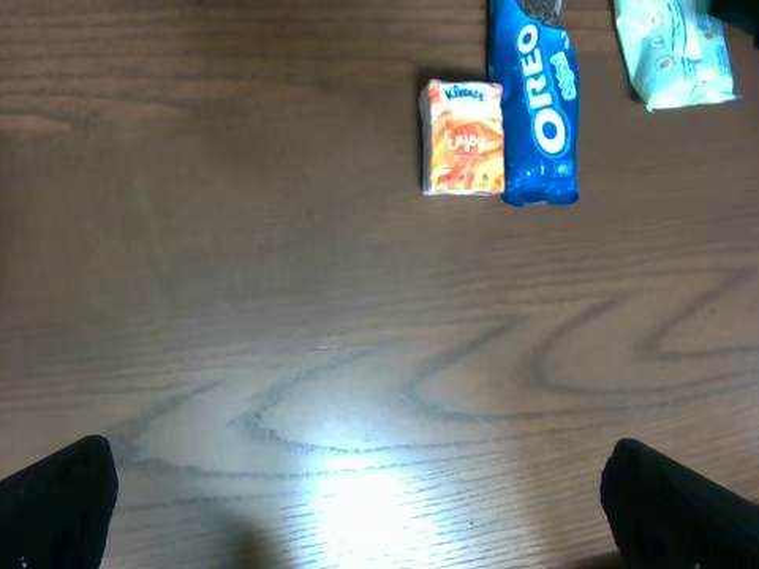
[INFO] the orange packet at 459,105 offset left or right of the jaws (cm; positive means left): -6.8
[INFO] tool tip to the orange packet at 459,105 along axis (cm): 28.4
[INFO] the orange packet at 459,105 vertical displacement from TCP boresight, wrist camera (cm; positive means down): -3.1
[INFO] planar end effector move to the blue packet at 533,62 (cm; positive means left and down): -11.8, -5.6
[INFO] fingertip offset to the pale green packet at 671,33 (cm; count left and down and forward as positive): -23.2, -7.4, +34.7
